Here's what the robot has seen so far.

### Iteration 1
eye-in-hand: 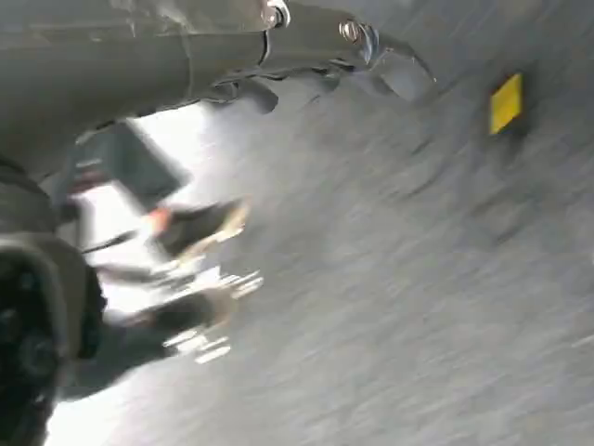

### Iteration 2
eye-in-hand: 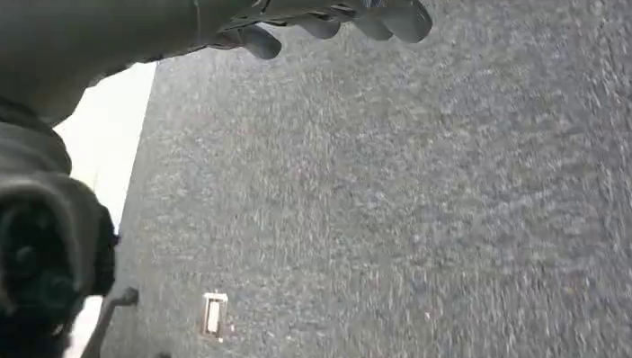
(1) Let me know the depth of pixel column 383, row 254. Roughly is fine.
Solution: ~728 mm
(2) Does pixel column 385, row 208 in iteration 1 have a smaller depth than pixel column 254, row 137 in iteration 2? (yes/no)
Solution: Yes
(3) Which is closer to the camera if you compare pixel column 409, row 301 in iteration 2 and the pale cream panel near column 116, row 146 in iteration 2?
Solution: Pixel column 409, row 301 in iteration 2
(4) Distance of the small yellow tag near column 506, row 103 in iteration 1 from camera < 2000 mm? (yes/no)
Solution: Yes
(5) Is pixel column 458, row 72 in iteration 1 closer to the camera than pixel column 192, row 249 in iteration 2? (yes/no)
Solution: Yes
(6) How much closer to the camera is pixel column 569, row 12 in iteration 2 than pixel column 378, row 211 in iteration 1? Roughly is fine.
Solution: 260 mm
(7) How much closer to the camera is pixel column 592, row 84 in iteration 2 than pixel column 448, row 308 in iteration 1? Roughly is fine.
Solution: 118 mm
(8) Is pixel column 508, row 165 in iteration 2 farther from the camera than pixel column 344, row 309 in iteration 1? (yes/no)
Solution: No
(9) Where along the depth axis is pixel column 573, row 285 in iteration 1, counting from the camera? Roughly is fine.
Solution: ~509 mm
